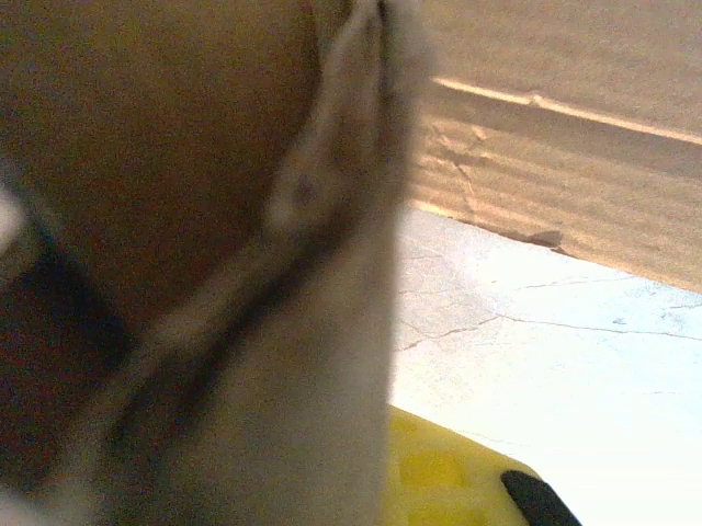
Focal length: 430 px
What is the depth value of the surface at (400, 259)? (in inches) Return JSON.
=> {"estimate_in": 7.1}
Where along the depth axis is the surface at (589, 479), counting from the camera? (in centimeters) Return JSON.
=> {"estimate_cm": 21.4}
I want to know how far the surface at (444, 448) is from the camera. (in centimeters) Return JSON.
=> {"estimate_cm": 7.1}
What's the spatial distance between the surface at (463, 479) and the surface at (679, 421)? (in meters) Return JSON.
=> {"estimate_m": 0.166}
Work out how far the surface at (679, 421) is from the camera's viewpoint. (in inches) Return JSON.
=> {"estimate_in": 6.9}
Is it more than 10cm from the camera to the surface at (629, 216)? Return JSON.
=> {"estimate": true}
